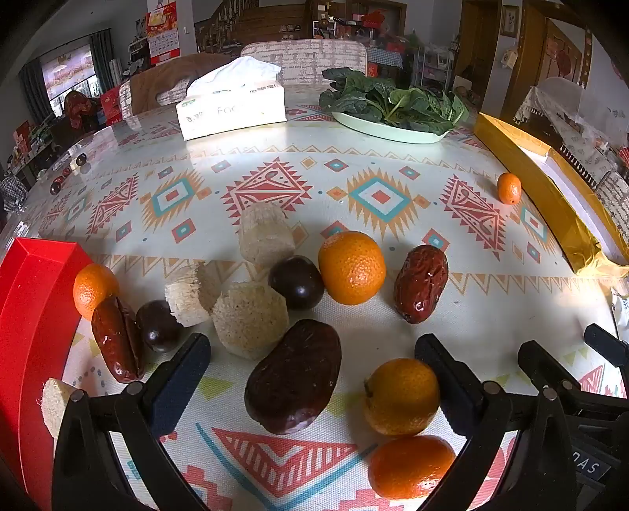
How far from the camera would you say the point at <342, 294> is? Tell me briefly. Measured from the camera, the point at <342, 294> is 11.0 centimetres away.
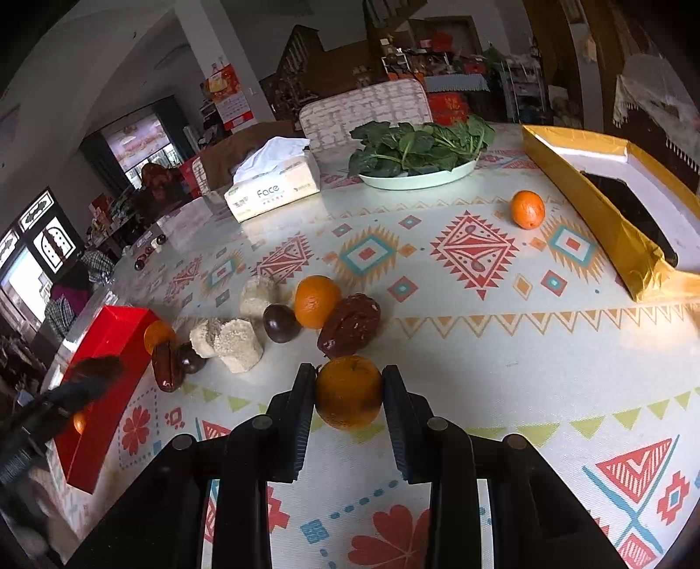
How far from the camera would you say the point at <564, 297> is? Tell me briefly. Measured from the camera, the point at <564, 297> is 13.5 centimetres away.
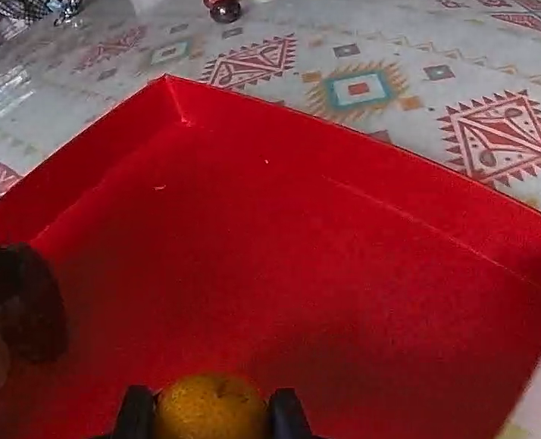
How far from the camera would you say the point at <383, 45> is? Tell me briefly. Measured from the camera, the point at <383, 45> is 31.3 centimetres away.
